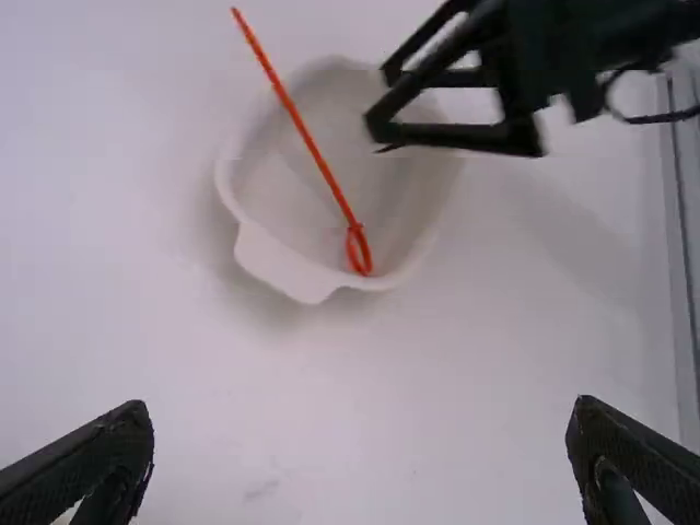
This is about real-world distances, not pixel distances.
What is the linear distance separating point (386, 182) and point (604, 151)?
1.064 ft

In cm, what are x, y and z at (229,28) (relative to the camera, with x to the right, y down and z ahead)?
(-11.3, -20.6, 36.7)

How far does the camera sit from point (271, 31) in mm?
386

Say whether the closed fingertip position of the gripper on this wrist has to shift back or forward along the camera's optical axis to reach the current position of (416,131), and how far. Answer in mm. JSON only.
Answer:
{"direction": "forward", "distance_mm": 104}

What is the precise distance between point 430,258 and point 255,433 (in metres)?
0.177

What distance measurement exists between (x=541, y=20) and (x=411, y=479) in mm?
235

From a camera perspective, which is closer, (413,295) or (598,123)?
(413,295)

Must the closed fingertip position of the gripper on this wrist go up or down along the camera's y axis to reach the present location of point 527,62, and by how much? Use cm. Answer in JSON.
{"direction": "up", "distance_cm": 11.3}

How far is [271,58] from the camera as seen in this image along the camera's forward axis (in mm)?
368

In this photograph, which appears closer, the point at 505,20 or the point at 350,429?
the point at 505,20

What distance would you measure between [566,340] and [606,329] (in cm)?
5.3

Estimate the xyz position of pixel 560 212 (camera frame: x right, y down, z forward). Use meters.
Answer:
(0.198, -0.053, 0.418)

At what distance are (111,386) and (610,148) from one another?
568 millimetres

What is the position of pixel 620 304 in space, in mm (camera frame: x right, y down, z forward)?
(238, 34, 386)

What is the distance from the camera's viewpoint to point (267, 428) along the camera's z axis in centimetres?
23.0

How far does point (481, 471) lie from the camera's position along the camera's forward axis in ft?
0.863

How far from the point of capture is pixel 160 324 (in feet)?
0.770

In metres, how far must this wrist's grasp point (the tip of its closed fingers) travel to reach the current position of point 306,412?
0.158

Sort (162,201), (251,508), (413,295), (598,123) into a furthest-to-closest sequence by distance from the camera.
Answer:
(598,123)
(413,295)
(162,201)
(251,508)

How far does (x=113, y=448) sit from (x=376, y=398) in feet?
0.643

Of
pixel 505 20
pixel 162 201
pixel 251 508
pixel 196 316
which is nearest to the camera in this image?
pixel 505 20

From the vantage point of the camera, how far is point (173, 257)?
0.837 feet

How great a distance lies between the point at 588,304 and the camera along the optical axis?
0.371 metres

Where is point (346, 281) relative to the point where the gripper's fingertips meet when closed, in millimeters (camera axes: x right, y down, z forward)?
(-8, -26, 146)

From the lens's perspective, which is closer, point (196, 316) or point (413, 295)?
point (196, 316)

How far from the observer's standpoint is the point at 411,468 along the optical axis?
0.815 ft

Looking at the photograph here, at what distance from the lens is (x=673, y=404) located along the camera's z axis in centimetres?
35.1
